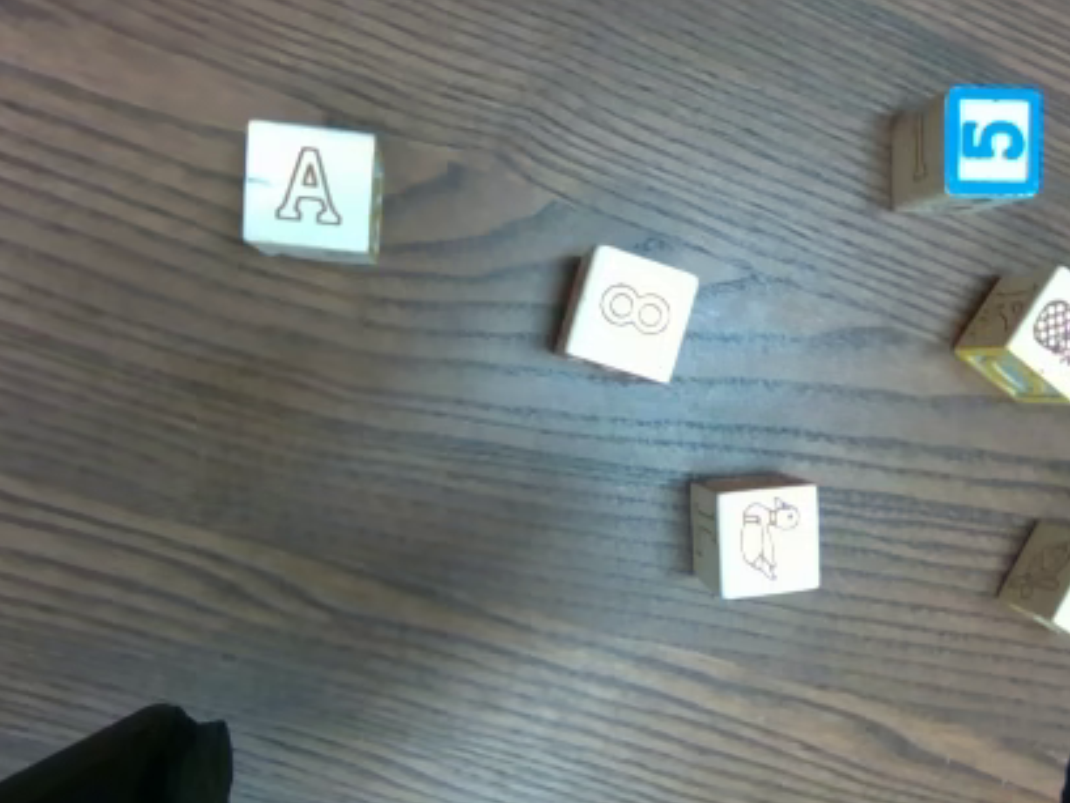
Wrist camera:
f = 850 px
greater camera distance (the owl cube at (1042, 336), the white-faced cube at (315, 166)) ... The owl cube
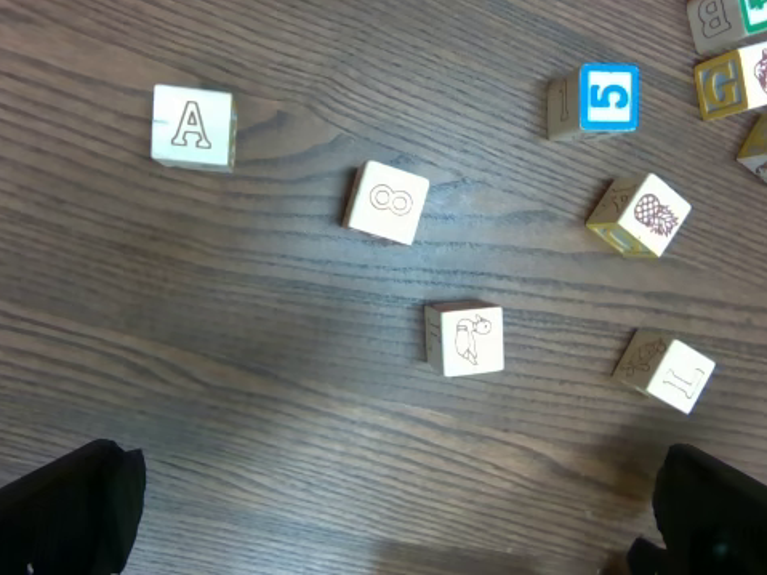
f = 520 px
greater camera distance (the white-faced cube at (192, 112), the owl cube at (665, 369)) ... The owl cube
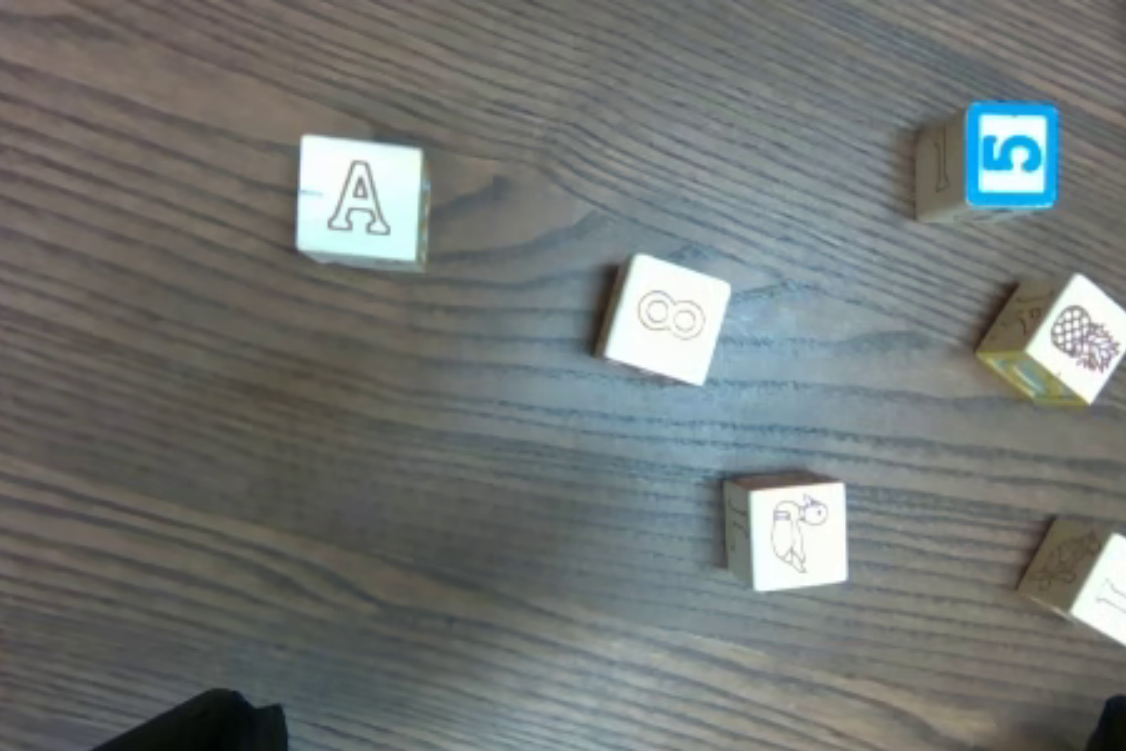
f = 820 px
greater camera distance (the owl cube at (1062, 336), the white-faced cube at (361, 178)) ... The owl cube
